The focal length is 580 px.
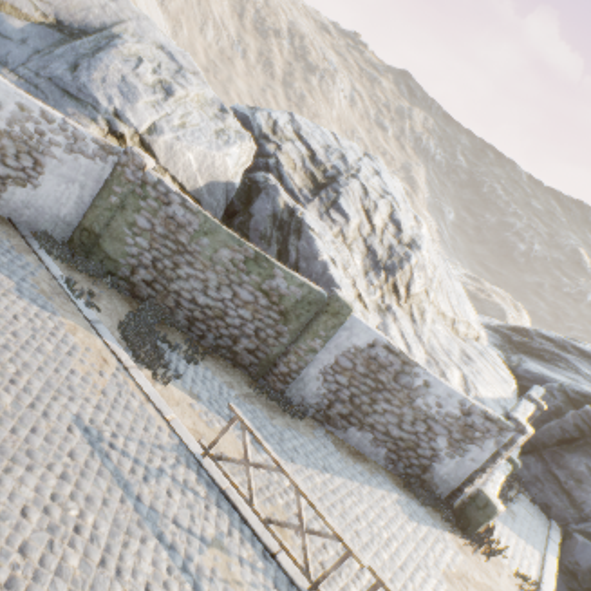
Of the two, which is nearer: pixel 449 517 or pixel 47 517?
pixel 47 517

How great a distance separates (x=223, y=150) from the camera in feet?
56.6

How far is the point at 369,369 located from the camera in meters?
15.9

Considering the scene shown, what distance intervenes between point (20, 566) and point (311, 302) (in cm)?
976

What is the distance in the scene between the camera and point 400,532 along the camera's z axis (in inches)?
567

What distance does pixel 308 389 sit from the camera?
52.4 feet

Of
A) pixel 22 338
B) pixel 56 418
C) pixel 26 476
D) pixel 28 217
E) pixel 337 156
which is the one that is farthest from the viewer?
pixel 337 156

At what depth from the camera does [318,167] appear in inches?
947

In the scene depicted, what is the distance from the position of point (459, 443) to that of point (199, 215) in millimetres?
9318

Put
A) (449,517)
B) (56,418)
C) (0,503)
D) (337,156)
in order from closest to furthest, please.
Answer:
(0,503), (56,418), (449,517), (337,156)

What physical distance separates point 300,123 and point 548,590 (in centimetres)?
1872

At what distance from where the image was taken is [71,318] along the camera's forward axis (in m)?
11.9

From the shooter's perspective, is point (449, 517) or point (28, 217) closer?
point (28, 217)

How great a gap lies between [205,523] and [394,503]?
23.4ft

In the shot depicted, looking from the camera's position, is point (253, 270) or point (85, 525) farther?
point (253, 270)

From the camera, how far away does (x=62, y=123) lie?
12.9 m

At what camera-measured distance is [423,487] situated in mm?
17213

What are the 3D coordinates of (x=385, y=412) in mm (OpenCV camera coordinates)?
(2275, 3119, 16352)

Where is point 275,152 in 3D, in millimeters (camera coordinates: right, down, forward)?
(-853, -5358, 21626)

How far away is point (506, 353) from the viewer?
34.3m

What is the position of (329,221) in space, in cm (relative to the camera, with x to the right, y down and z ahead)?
(111, -276, 2171)

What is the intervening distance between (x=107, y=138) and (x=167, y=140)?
5.76ft

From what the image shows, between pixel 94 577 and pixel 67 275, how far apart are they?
310 inches
